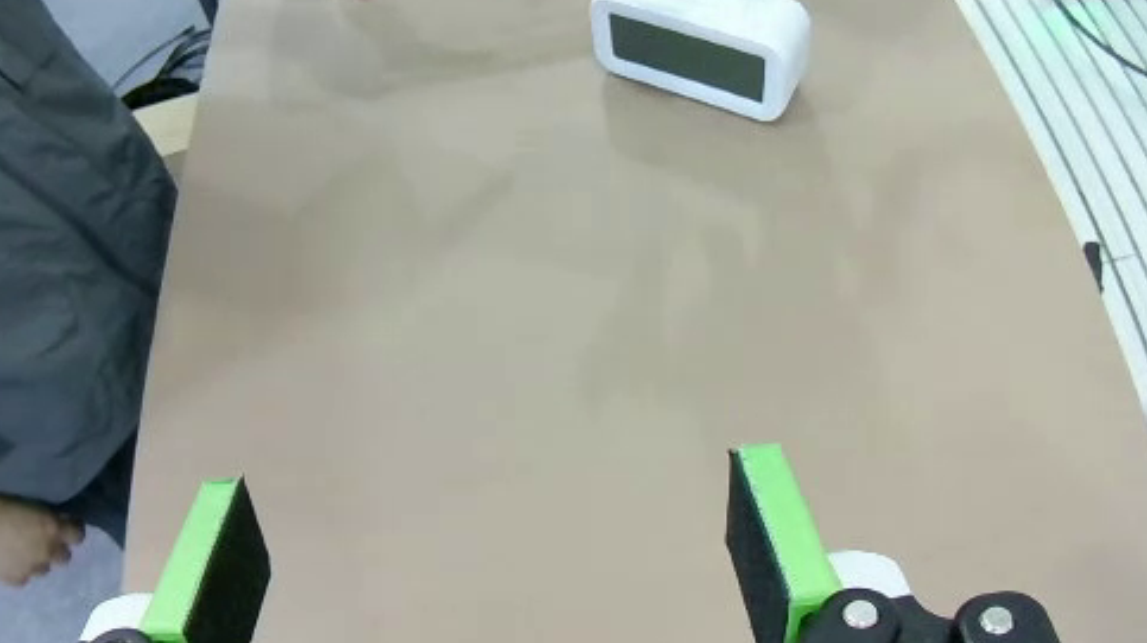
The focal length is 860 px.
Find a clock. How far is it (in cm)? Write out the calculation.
Pixel: (723, 41)
Opposite edges: (592, 0), (803, 67)
Size in pixels = √((803 − 592)² + (67 − 0)²) = 221 px
Real size ≈ 14.1 cm
Distance = focal length × real size ÷ size in pixels = 860 × 14.1 ÷ 221 = 54.9 cm
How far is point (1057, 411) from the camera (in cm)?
39.2
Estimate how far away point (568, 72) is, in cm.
59.9
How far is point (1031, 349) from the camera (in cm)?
41.4
